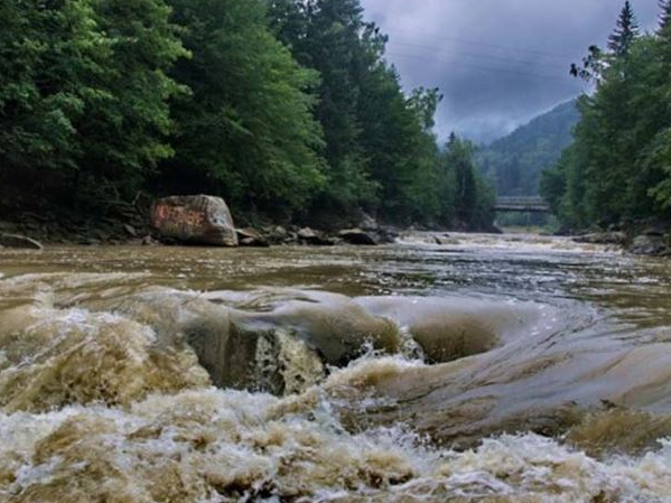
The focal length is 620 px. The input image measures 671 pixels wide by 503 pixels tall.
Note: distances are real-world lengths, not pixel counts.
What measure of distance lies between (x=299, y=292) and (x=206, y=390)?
6.62 feet

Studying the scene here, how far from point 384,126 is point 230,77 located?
23.6 metres

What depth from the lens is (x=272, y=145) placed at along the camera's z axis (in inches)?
957

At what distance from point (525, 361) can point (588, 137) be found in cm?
3975

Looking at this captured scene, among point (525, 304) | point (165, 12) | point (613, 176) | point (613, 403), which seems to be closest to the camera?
point (613, 403)

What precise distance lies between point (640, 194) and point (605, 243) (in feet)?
9.66

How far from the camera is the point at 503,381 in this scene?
4512 millimetres

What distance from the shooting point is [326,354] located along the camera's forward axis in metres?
5.41

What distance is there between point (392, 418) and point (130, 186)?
16457 millimetres

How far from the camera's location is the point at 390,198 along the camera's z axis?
46619 millimetres

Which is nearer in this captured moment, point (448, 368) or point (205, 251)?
point (448, 368)

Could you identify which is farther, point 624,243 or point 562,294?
point 624,243

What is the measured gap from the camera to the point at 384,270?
35.9 ft

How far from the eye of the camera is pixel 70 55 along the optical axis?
15128mm

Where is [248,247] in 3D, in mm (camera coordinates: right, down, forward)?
(-2469, -125, 17797)

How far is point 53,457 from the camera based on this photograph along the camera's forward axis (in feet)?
10.8

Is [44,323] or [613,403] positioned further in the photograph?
[44,323]

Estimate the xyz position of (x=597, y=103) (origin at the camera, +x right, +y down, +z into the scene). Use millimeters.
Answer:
(15484, -8731, 36046)

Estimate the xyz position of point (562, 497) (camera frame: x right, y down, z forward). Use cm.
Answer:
(109, 118, 293)

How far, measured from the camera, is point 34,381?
4.70 m

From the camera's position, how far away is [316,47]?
37.3m

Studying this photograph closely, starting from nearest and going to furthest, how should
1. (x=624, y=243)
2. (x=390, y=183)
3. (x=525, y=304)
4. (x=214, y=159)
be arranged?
(x=525, y=304) < (x=214, y=159) < (x=624, y=243) < (x=390, y=183)

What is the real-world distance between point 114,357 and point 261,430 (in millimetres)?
1614
